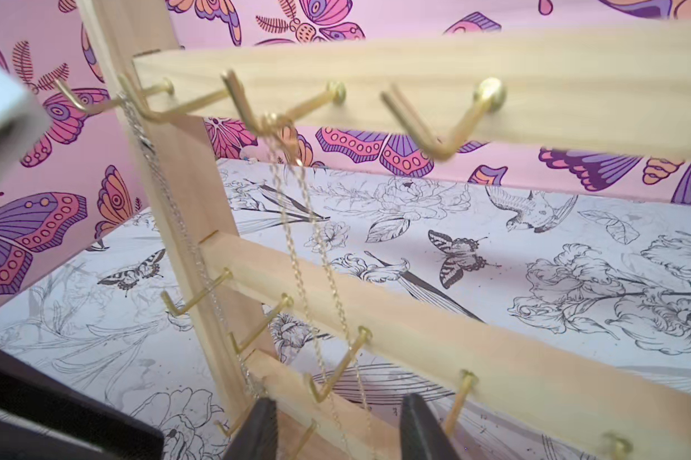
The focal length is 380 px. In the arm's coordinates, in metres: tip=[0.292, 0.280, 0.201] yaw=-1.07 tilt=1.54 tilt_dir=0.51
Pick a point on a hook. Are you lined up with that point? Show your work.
Hook: pixel (439, 149)
Going straight down, the gripper lands: below the image
Offset right in the image ≈ 0.031 m
Offset up in the image ≈ 0.019 m
Image right, in the arm's axes = (cos(yaw), sin(yaw)) = (cos(-1.07), sin(-1.07)) = (0.480, -0.877)
Image up, in the arm's axes = (-sin(yaw), cos(yaw)) = (0.877, 0.480)
Move = offset right × image right + offset up × image up = 0.031 × (0.480, -0.877) + 0.019 × (0.877, 0.480) = (0.032, -0.018) m
Target = tip + move = (0.292, 0.280) + (0.032, -0.018) = (0.324, 0.262) m
Length of the move = √(0.032² + (-0.018)²) = 0.037 m
Lined up (within 0.02 m)? 0.037 ≥ 0.02, so no
